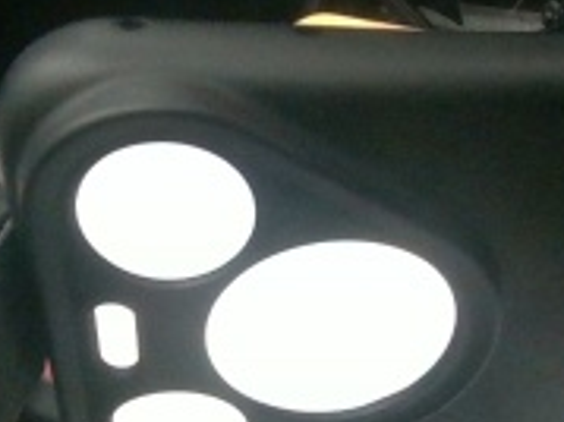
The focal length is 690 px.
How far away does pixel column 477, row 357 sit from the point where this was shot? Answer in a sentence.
From the lens, pixel column 477, row 357 is about 3 inches away.
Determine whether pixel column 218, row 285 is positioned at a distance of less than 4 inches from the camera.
yes
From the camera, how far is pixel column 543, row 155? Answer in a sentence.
From the viewpoint of this photo, pixel column 543, row 155 is 3 inches away.
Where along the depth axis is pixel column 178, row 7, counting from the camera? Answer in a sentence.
Pixel column 178, row 7 sits 52 inches from the camera.
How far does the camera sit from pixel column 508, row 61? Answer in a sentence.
From the lens, pixel column 508, row 61 is about 3 inches away.
